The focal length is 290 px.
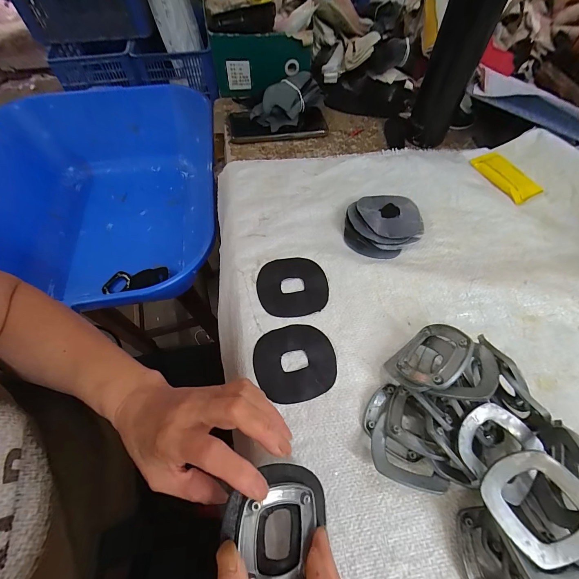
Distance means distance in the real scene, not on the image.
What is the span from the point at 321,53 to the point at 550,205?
0.507 m

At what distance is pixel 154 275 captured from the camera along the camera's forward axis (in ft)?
2.074

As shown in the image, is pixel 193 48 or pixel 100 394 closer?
pixel 100 394

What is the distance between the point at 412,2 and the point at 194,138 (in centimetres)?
56.2

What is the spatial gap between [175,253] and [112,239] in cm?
17.8

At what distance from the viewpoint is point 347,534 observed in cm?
23.0

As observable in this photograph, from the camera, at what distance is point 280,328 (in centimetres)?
31.5

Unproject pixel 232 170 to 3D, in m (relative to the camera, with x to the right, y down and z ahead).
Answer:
(-0.086, -0.181, 0.442)

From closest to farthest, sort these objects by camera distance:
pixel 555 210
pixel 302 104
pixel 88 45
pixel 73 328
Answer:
1. pixel 73 328
2. pixel 555 210
3. pixel 302 104
4. pixel 88 45

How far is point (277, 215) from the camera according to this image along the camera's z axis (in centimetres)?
40.1

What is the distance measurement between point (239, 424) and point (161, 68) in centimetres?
185.8

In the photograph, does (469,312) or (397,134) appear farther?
(397,134)

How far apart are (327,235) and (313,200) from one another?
6.5cm

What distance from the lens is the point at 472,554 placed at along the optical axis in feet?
0.721

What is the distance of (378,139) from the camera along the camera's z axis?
51.7cm

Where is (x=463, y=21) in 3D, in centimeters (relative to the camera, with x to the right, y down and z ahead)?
(22.5, -34.7, 37.8)

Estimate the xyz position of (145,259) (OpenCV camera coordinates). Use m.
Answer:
(-0.363, -0.075, 0.740)

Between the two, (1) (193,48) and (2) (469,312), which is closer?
(2) (469,312)

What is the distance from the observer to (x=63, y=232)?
728mm

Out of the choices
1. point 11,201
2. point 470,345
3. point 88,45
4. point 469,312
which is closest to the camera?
point 470,345

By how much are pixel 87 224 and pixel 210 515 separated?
0.737m

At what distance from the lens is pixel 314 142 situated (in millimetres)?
497

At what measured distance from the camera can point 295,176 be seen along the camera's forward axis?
44.5 centimetres
